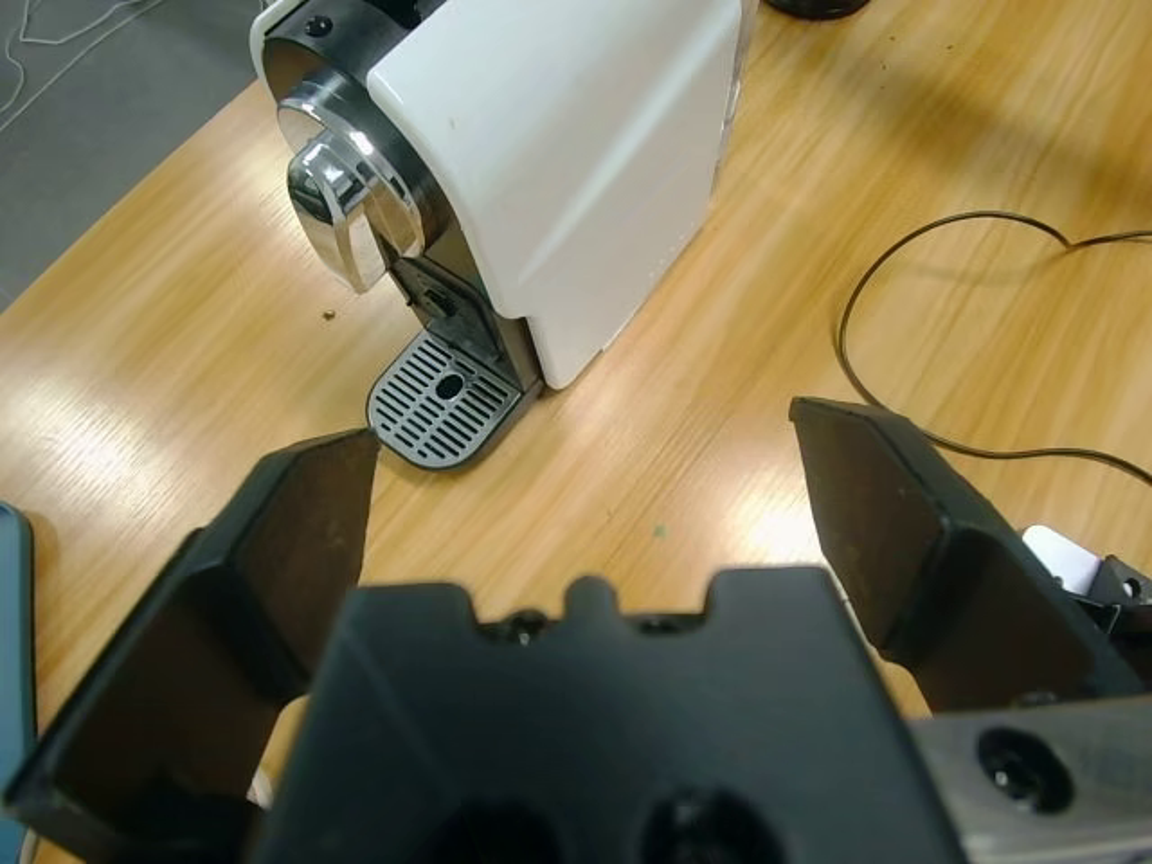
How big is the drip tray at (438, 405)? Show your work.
Real size ≈ 7.3 cm
Opposite edges: (401, 454), (471, 360)
Apparent size = √((471 - 401)² + (454 - 360)²) = 117 px
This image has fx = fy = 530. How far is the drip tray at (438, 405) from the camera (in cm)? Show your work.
Depth = focal length · real size / apparent size = 530 · 7.3 / 117 = 33.1 cm
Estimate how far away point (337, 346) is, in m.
0.379
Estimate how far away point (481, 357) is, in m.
0.325
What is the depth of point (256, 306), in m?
0.395
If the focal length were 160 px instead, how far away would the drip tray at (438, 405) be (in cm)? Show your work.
Depth = focal length · real size / apparent size = 160 · 7.3 / 117 = 10.0 cm
